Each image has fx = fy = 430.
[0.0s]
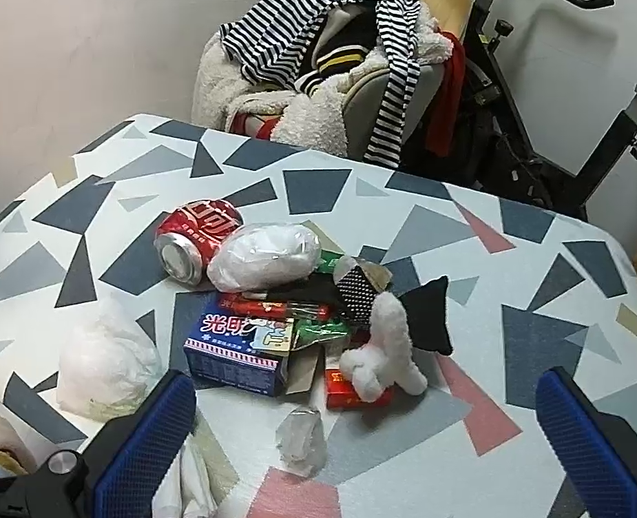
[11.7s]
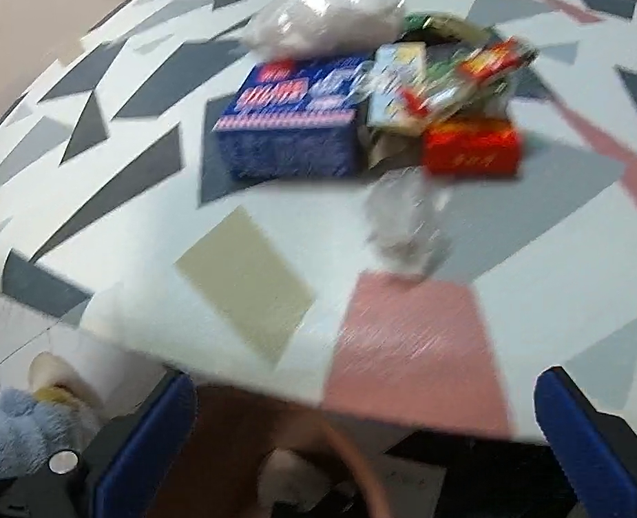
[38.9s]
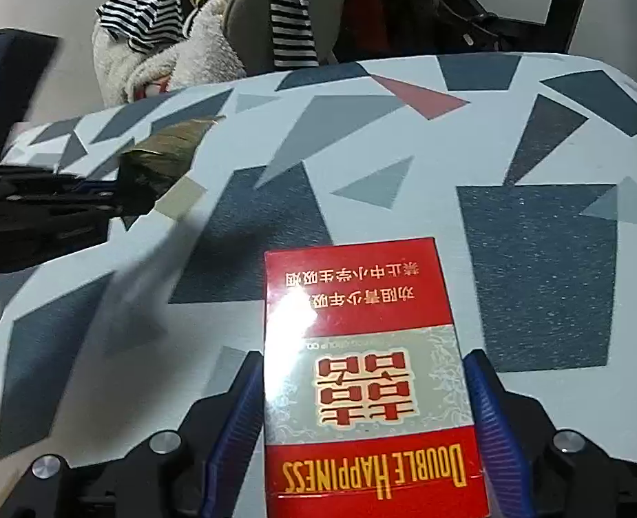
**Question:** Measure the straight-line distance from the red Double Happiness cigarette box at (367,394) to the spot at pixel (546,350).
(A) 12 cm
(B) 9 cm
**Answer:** A

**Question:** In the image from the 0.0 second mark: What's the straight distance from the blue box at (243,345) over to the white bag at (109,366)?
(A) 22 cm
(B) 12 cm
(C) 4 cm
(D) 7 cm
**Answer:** B

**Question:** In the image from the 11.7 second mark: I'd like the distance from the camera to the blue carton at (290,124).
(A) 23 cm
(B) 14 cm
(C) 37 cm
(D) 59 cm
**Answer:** A

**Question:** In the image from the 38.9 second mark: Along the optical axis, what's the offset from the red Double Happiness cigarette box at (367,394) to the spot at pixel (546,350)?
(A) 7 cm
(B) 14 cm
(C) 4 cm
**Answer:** A

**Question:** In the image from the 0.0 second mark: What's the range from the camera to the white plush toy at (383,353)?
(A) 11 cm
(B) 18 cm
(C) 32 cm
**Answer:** C

